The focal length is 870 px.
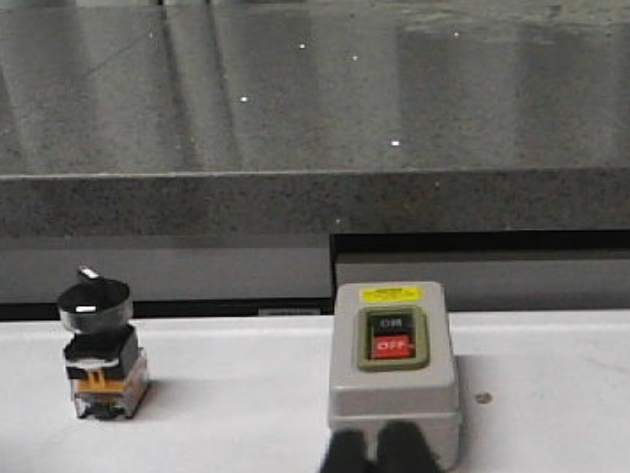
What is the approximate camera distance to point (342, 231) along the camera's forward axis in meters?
0.506

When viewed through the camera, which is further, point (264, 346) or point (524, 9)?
point (524, 9)

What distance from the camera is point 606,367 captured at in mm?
462

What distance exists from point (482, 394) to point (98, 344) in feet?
0.642

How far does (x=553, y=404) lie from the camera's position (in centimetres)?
43.6

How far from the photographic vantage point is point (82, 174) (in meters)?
0.511

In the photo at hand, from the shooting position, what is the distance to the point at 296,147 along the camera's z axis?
0.538 meters

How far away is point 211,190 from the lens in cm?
50.2

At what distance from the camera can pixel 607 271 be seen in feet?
1.685

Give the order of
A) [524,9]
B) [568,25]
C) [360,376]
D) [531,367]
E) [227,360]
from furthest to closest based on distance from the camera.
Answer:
[524,9] → [568,25] → [227,360] → [531,367] → [360,376]

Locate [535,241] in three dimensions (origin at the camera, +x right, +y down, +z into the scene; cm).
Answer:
(13.3, 0.3, 51.8)

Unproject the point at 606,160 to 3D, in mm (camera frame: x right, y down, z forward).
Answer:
(165, -43, 486)

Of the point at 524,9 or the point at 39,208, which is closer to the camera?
the point at 39,208

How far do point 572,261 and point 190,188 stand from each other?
229 millimetres

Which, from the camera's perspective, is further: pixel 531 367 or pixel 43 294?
pixel 43 294

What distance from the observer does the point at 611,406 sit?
431 mm

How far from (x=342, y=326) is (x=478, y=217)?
0.119 m

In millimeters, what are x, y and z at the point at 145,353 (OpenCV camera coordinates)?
(-90, 62, 470)

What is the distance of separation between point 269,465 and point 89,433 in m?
0.097

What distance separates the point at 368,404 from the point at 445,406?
33 mm

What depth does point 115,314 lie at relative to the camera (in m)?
0.432

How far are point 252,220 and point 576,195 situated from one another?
0.607 ft

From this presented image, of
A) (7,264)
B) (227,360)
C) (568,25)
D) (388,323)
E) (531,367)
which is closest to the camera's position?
(388,323)
